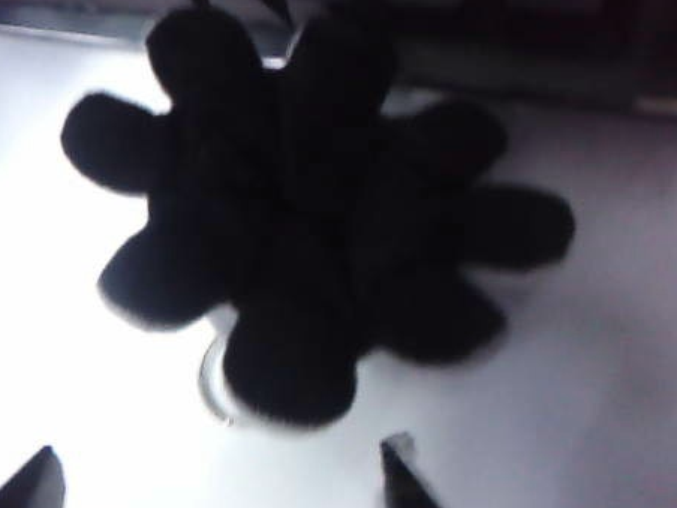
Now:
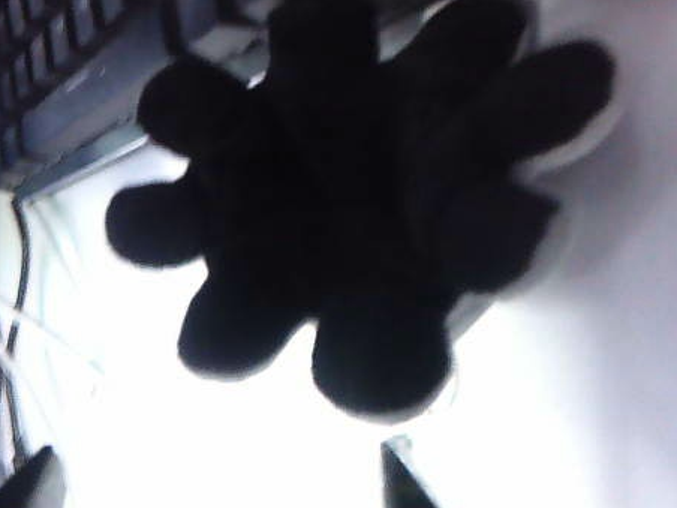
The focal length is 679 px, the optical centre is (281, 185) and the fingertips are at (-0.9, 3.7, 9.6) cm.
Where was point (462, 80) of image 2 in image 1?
[443, 170]
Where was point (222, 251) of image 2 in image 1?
[173, 203]
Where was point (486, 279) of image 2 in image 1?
[425, 352]
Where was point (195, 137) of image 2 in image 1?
[195, 87]
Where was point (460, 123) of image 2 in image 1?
[434, 207]
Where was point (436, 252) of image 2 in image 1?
[378, 306]
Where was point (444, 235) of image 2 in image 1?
[392, 296]
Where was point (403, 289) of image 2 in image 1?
[336, 324]
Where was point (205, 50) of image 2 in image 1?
[226, 7]
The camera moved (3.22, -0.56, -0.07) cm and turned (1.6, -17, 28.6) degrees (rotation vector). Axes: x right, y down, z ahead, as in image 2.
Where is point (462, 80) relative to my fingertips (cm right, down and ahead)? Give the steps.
In image 1: (443, 170)
Lens distortion: small
With the camera's turn undone = (443, 170) rotated by (-1.6, 17, -28.6) degrees = (643, 49)
Shift in x = 643 - 462 = 181 px
Pixels from centre = 643 - 281 = 362 px
Depth = (focal length · move right - pixels from centre · move ahead) / shift = (679 · 3.22 - 362 · (-0.07)) / 181 = (2186.38 - (-25.34)) / 181 = 2211.72 / 181 = 12.2 cm
Right of the camera = (x - centre x) · depth / focal length = (462 - 281) · 12.2 / 679 = 3.3 cm
Down from the camera = (y - centre y) · depth / focal length = (80 - 185) · 12.2 / 679 = -1.9 cm
From the fingertips = (right, down, depth) - fingertips = (3.3, -1.9, 12.2) - (-0.9, 3.7, 9.6) = (4.2, -5.6, 2.6) cm
Is that point where the fingertips would close? no
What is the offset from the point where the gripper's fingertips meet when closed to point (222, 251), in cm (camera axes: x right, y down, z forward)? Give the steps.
In image 1: (173, 203)
Lens distortion: small
With the camera's turn undone = (173, 203) rotated by (-1.6, 17, -28.6) degrees = (394, 221)
Shift in x = 394 - 222 = 172 px
Pixels from centre = 394 - 281 = 113 px
Depth = (focal length · move right - pixels from centre · move ahead) / shift = (679 · 3.22 - 113 · (-0.07)) / 172 = (2186.38 - (-7.91)) / 172 = 2194.29 / 172 = 12.8 cm
Right of the camera = (x - centre x) · depth / focal length = (222 - 281) · 12.8 / 679 = -1.1 cm
Down from the camera = (y - centre y) · depth / focal length = (251 - 185) · 12.8 / 679 = 1.2 cm
From the fingertips = (right, down, depth) - fingertips = (-1.1, 1.2, 12.8) - (-0.9, 3.7, 9.6) = (-0.2, -2.5, 3.2) cm
Is that point where the fingertips would close? no
